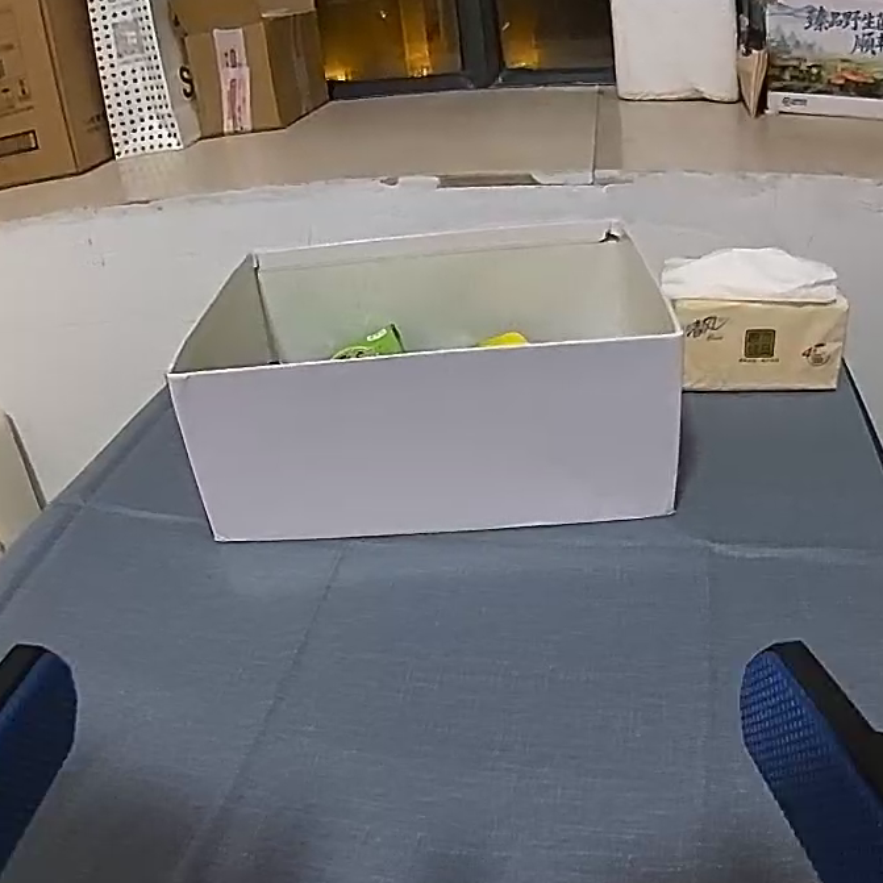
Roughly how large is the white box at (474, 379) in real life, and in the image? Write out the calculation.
Physical size ~ 27.9 cm
Edge pixels: (172, 400), (680, 366)
Apparent size = sqrt((680 - 172)**2 + (400 - 366)**2) = 509 px
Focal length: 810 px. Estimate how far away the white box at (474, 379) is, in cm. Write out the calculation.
Distance from the camera = focal length * physical size / apparent size = 810 * 27.9 / 509 = 44.4 cm
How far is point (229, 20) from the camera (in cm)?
97.1
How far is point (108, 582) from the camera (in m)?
0.47
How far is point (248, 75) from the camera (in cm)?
101.0
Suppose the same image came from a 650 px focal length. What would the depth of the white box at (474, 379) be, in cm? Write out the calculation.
Distance from the camera = focal length * physical size / apparent size = 650 * 27.9 / 509 = 35.6 cm
